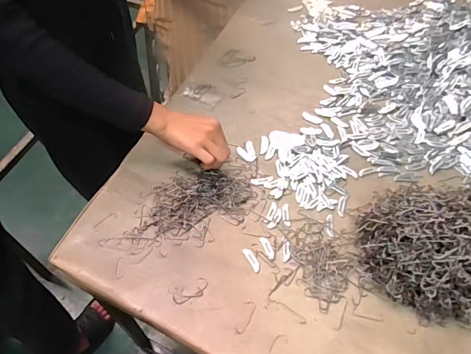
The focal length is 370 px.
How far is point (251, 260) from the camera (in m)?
0.512
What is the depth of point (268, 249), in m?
0.523
